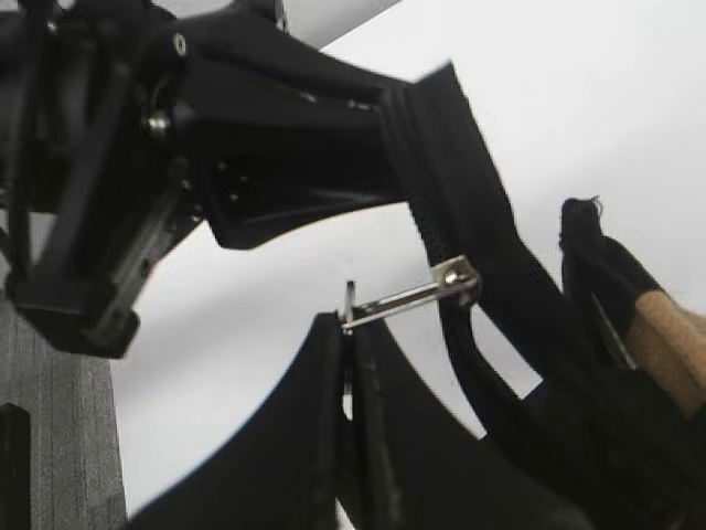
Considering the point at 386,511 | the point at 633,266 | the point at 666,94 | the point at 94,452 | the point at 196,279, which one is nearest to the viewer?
the point at 386,511

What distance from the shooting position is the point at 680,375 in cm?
14.1

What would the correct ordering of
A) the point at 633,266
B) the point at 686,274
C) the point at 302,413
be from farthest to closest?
the point at 686,274, the point at 633,266, the point at 302,413

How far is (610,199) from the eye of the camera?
0.36 m

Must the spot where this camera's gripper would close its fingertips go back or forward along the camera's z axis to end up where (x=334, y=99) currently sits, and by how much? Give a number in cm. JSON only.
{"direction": "forward", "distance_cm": 2.6}

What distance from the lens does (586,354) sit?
137 millimetres

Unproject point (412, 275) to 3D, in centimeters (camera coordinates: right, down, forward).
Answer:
(4.0, 2.2, 38.7)

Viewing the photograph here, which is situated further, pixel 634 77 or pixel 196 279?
pixel 196 279

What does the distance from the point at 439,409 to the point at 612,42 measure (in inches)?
17.24

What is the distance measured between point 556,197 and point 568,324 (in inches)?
10.13

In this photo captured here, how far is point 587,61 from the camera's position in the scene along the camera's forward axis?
430mm

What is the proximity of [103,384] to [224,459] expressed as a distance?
5.087 ft

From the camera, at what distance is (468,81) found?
468 mm

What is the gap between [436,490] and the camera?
6.0 centimetres

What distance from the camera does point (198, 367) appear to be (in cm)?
41.4

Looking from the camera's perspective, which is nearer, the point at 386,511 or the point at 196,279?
the point at 386,511

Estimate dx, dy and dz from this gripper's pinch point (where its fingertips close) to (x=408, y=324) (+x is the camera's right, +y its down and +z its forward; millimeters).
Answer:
(37, 28, 245)

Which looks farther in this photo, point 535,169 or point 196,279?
point 196,279

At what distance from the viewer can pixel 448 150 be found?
13.4 centimetres

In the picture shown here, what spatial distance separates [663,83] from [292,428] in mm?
416

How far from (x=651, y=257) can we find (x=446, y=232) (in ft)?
0.82

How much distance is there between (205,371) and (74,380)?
4.239 ft

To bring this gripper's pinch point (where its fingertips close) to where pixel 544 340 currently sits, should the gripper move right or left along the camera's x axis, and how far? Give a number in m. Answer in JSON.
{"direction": "right", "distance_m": 0.049}

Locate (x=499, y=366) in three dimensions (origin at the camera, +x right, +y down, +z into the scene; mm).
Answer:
(87, 73, 329)

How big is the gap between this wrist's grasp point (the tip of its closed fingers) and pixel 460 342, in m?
0.03

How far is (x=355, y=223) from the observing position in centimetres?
43.2

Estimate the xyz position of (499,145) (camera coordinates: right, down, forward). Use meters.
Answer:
(0.111, -0.077, 0.419)
